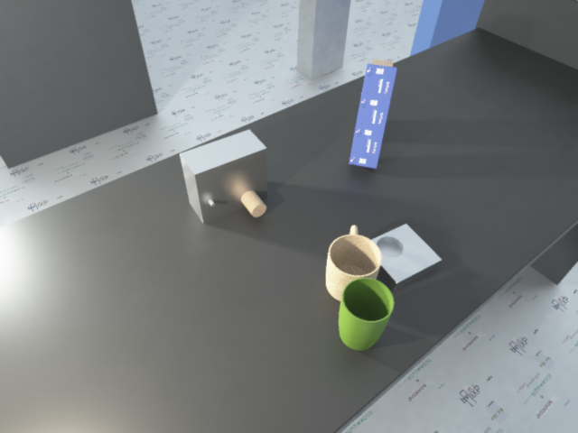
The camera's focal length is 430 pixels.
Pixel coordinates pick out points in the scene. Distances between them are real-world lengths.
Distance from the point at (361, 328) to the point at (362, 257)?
15.9 cm
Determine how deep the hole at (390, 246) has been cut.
1.6 cm
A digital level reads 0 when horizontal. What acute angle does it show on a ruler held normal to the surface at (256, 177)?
0°
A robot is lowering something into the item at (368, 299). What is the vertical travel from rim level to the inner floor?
9.1 cm
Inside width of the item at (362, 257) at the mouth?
7.6 cm
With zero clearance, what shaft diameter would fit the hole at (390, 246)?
4.6 cm
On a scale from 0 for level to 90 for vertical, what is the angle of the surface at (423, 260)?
0°
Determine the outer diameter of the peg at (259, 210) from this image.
3.0 cm
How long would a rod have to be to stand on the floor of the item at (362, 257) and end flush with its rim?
7.3 cm
